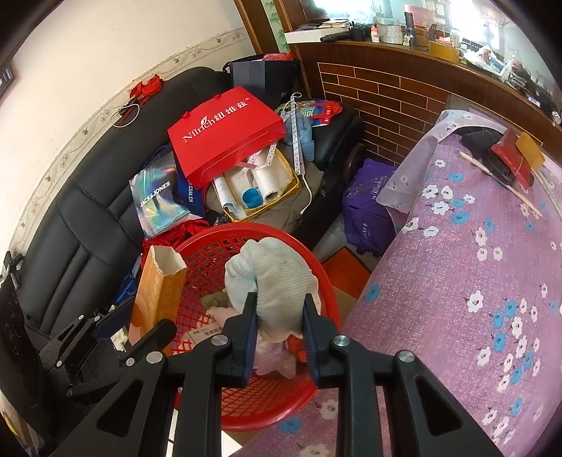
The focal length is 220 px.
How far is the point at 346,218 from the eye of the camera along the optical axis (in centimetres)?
91.8

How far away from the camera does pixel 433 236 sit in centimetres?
19.1

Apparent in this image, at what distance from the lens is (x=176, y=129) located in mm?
676

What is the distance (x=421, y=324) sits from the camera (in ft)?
0.515

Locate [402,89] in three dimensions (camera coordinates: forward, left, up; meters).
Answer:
(0.525, -0.447, 0.551)

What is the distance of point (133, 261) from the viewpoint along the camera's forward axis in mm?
797

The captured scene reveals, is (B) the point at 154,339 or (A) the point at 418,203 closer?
(B) the point at 154,339

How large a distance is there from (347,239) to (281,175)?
0.543 metres

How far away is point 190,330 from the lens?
0.248 meters

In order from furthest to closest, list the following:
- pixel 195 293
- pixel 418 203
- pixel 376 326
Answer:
pixel 195 293, pixel 418 203, pixel 376 326

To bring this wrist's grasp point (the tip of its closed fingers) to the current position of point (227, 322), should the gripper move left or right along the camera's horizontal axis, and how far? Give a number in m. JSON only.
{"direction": "left", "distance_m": 0.024}

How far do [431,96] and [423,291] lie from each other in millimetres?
722

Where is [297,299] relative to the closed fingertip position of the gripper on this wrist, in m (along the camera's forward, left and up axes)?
(-0.026, -0.009, 0.009)

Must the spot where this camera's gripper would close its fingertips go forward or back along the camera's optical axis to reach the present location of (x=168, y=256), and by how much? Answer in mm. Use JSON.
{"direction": "forward", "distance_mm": 26}

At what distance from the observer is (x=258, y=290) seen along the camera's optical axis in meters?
0.107

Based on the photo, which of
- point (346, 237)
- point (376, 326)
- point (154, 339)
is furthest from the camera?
point (346, 237)

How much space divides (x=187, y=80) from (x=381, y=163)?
0.999 m

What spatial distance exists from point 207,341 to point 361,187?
0.907 metres

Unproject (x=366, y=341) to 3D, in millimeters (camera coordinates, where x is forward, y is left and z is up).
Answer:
(168, -80, -88)

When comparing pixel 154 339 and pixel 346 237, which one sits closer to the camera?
pixel 154 339

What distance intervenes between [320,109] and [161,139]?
675mm

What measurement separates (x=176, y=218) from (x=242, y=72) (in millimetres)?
667

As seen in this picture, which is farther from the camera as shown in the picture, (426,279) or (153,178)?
(153,178)

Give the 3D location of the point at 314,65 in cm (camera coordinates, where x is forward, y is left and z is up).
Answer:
(72.3, -16.7, 80.7)

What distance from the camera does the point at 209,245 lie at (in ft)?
0.791

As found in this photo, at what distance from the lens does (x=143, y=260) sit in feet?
2.284

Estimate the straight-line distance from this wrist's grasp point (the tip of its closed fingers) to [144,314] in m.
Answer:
0.112
